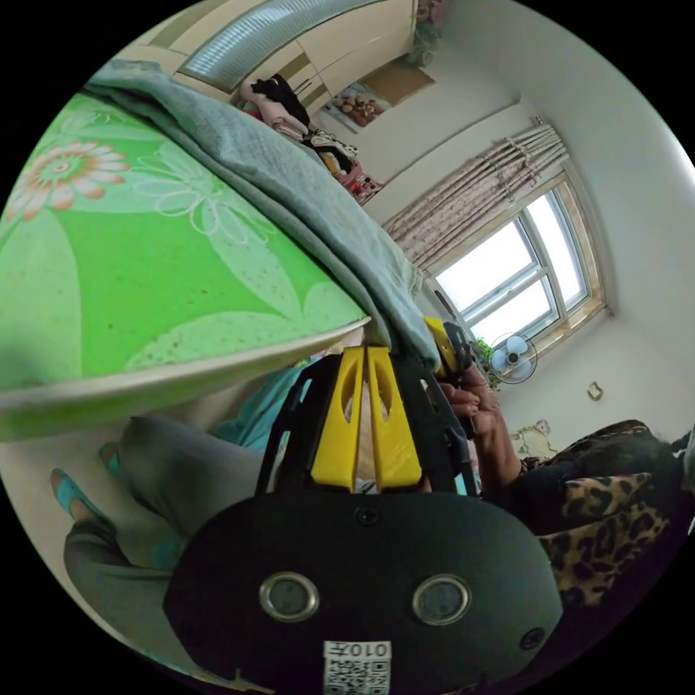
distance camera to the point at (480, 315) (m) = 2.39
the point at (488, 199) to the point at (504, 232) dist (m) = 0.75
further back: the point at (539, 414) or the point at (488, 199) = point at (539, 414)
